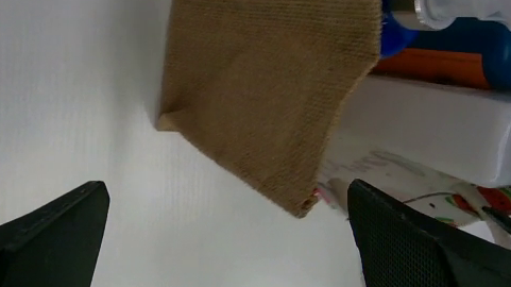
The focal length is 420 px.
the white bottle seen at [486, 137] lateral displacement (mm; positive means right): 137
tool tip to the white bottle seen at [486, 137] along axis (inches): 2
